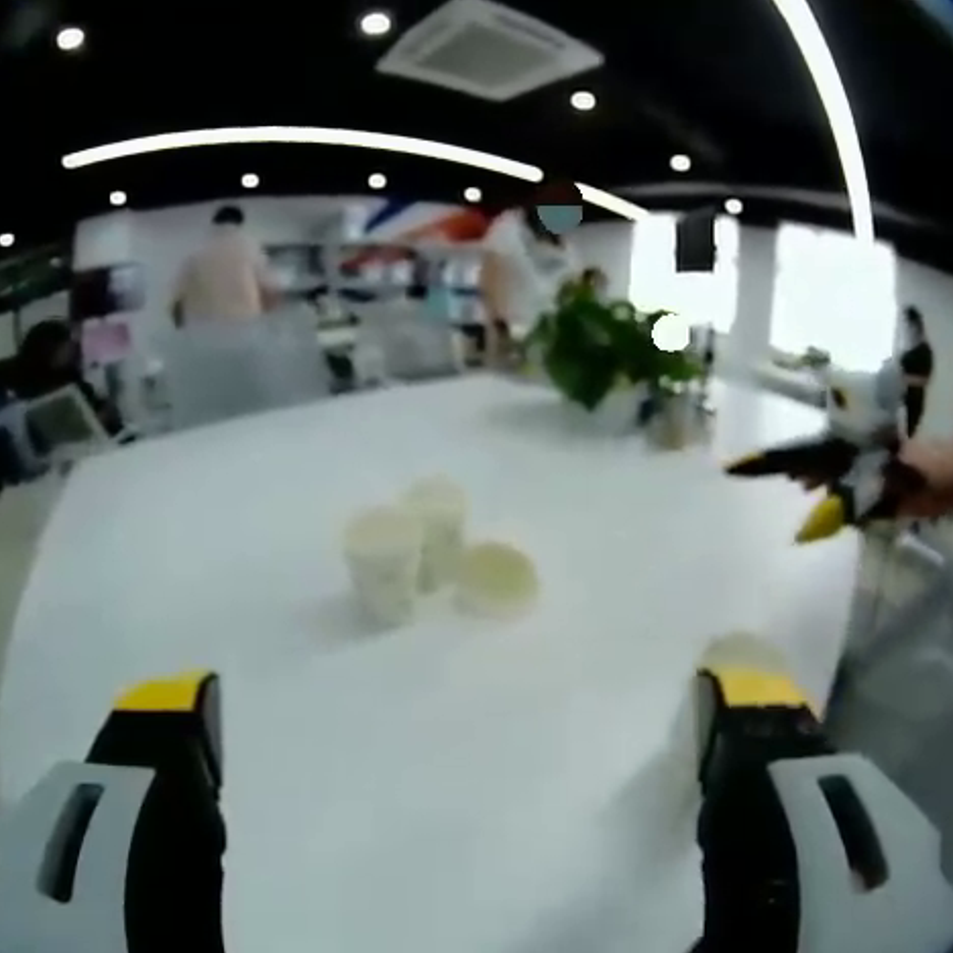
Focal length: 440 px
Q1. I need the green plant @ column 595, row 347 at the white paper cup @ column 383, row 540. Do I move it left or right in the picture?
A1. left

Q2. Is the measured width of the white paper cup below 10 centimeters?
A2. yep

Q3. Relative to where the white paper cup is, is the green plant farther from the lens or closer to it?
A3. farther

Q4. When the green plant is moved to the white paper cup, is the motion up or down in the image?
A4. down

